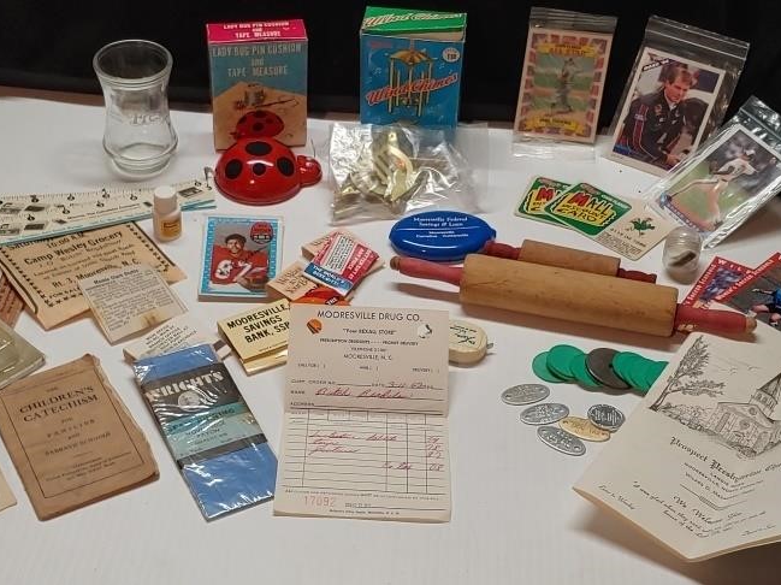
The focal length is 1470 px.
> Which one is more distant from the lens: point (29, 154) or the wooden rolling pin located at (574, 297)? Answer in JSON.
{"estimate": "point (29, 154)"}
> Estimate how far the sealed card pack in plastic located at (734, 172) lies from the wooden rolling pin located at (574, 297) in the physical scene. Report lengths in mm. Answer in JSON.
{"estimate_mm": 218}
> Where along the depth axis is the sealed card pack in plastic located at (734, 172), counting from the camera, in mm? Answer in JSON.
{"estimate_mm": 1197}
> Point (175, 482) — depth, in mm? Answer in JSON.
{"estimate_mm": 985}
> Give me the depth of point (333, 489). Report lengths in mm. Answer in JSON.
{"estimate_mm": 978}
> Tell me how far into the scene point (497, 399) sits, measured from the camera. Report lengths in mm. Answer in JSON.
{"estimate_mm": 1041}
